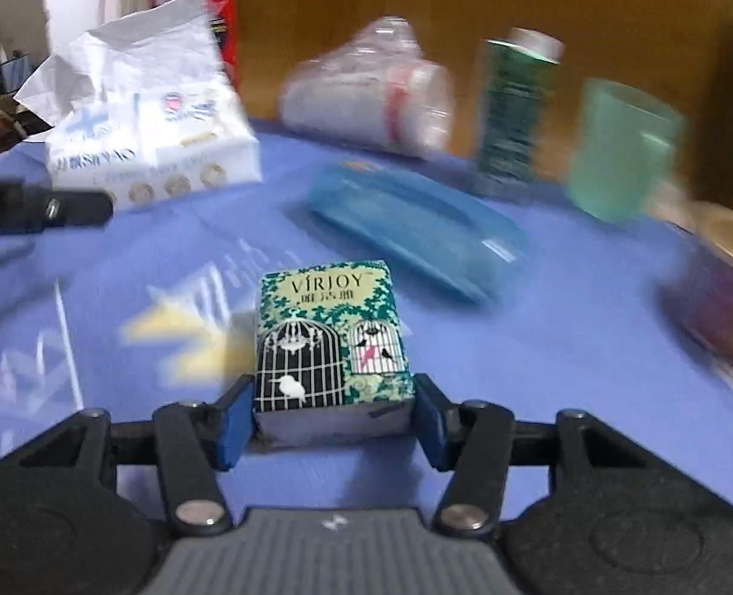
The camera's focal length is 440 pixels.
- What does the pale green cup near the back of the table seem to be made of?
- Translucent plastic
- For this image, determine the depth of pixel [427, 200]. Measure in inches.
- 9.5 inches
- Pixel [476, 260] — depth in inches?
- 8.4 inches
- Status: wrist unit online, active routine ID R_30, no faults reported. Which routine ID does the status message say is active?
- The active routine ID is R_30.
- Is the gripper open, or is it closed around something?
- The gripper is closed around a small patterned pack, with a finger on each side of it.
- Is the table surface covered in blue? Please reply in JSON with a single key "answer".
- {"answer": "yes"}
